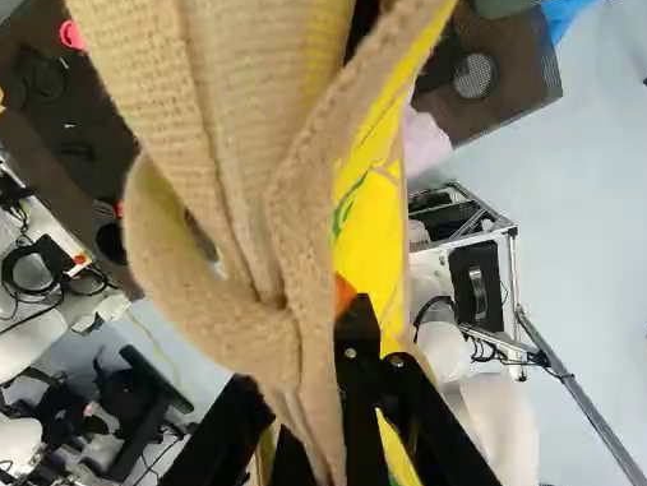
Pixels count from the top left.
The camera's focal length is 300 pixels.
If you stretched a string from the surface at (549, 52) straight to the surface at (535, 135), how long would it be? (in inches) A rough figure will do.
Straight line: 30 in.
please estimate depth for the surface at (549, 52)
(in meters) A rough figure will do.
I'd estimate 0.53 m.
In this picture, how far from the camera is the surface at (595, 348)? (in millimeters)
Roughly 1560 mm.
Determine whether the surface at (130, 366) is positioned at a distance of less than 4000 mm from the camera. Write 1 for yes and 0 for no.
1
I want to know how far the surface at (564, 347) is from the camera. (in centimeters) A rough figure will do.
About 158 cm from the camera.
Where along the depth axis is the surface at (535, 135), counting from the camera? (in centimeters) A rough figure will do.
116 cm, roughly.
